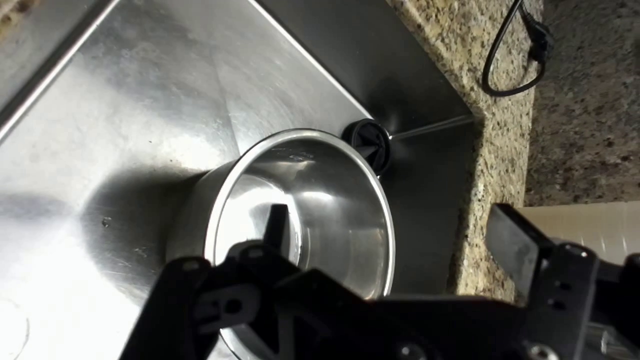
In this image, the depth of the spot at pixel <484, 233> is roughly 41.7 cm.
The z-distance from the camera to the spot at pixel <234, 123> is 40.3 cm.
Between the spot at pixel <50, 307> and the spot at pixel <248, 324>, the nearer to the camera turns out to be the spot at pixel <248, 324>.
The picture puts the spot at pixel <28, 260> at a depth of 27.5 cm.
